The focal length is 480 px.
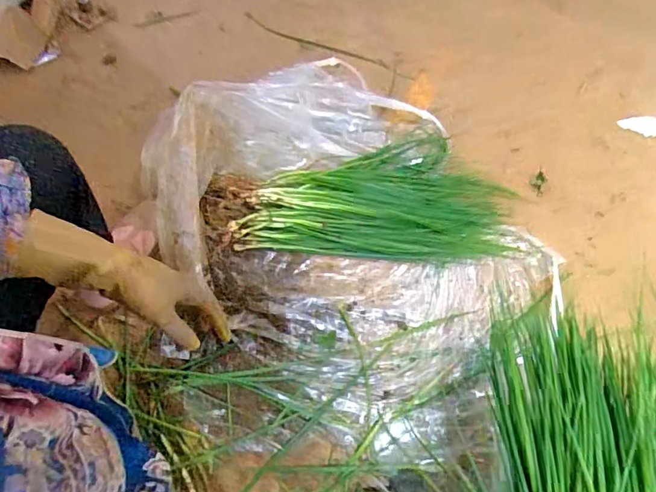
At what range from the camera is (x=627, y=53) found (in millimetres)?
1160

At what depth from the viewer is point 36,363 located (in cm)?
49.1

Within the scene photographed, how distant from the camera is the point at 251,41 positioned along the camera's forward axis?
1.18 meters

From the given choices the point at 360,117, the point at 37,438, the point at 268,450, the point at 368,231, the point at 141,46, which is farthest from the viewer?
the point at 141,46

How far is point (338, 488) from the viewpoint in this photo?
739 mm

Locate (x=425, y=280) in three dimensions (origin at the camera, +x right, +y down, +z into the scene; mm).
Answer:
(181, 63, 890)

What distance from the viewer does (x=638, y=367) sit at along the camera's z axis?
0.58 meters

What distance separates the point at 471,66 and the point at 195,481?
925mm

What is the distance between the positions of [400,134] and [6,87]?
0.88 meters

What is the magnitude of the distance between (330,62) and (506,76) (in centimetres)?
37.2

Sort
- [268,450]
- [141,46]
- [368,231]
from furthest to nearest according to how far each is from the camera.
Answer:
[141,46]
[368,231]
[268,450]

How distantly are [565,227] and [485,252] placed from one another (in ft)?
0.57

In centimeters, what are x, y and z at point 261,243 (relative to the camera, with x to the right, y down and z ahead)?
(-12.1, -0.5, 88.3)

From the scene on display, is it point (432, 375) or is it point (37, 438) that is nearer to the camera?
point (37, 438)

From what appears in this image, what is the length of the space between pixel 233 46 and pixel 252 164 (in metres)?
0.43

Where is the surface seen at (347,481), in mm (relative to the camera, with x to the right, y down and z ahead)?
(30, 363, 741)

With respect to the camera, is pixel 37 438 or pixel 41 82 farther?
pixel 41 82

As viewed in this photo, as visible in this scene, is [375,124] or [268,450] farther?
[375,124]

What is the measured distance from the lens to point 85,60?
3.619 ft

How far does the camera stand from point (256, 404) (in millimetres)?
774

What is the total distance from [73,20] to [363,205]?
84.4 cm

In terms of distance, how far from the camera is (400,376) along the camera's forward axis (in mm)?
810

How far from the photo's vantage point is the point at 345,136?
3.301ft
